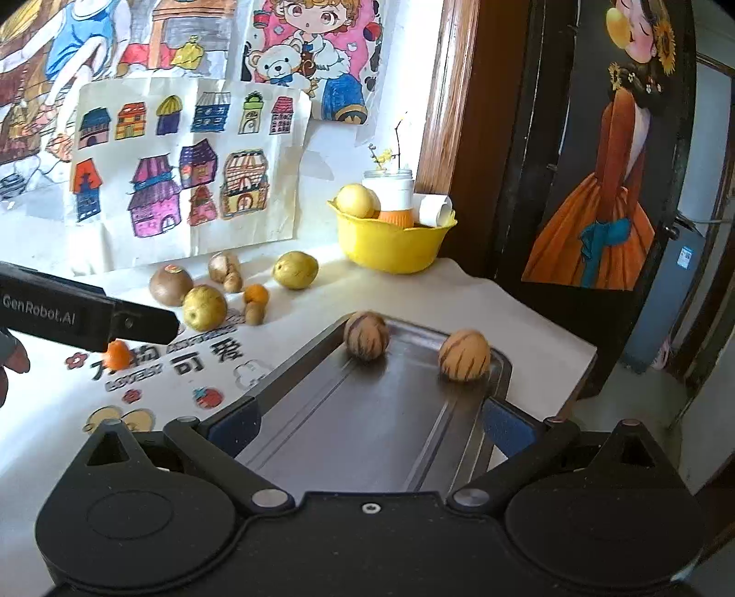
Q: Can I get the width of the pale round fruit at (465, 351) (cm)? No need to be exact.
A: 5
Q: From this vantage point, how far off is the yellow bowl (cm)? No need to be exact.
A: 50
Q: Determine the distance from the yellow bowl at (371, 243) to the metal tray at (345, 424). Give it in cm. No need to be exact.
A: 29
